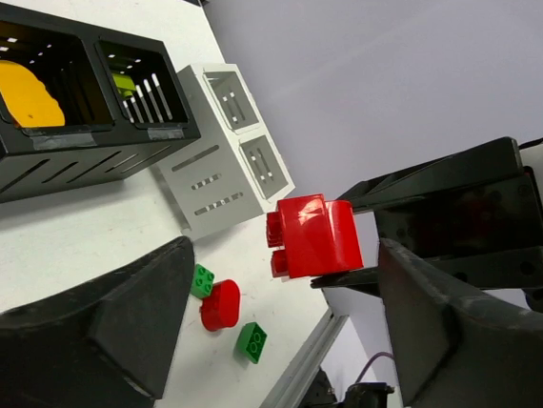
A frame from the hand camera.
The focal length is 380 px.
The black box at pixel (115,133) lies to the gripper's left.
For the fingertips to be even with the small green brick at pixel (252,337), the arm must advance 0.10 metres.
The small green brick at pixel (252,337) is positioned to the gripper's left.
